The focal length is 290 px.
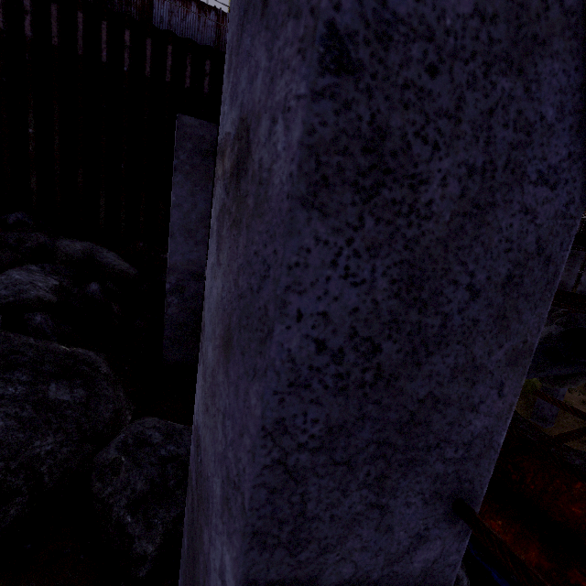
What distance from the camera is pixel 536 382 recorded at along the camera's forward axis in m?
7.34

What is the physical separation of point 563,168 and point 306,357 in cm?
55

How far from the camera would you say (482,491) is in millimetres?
695

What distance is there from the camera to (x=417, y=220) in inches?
16.1

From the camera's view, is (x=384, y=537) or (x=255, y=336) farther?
(x=384, y=537)

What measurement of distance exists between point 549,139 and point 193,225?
197 inches

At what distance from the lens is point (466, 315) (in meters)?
0.50

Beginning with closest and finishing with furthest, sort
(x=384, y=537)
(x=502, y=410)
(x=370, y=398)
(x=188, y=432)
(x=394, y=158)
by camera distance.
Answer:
1. (x=394, y=158)
2. (x=370, y=398)
3. (x=384, y=537)
4. (x=502, y=410)
5. (x=188, y=432)

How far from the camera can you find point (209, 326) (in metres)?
0.81

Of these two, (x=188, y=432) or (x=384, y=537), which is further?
(x=188, y=432)

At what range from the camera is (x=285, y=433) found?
413 mm

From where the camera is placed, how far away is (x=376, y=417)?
18.9 inches

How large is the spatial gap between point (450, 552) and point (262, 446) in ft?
2.21

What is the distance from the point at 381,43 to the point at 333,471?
1.92 feet

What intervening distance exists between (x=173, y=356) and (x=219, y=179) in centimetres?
523

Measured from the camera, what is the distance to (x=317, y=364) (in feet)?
1.33

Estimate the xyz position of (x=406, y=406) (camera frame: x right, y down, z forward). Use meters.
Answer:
(0.19, 0.19, 0.50)

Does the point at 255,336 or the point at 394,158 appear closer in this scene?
the point at 394,158

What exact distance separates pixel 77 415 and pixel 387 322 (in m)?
4.03

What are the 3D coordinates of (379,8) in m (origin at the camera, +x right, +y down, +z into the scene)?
(0.09, -0.31, 0.31)

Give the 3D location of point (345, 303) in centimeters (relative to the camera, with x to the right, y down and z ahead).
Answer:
(7, 1, 40)

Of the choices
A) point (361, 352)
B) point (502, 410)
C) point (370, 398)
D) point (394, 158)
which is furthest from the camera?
point (502, 410)

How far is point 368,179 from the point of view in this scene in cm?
36
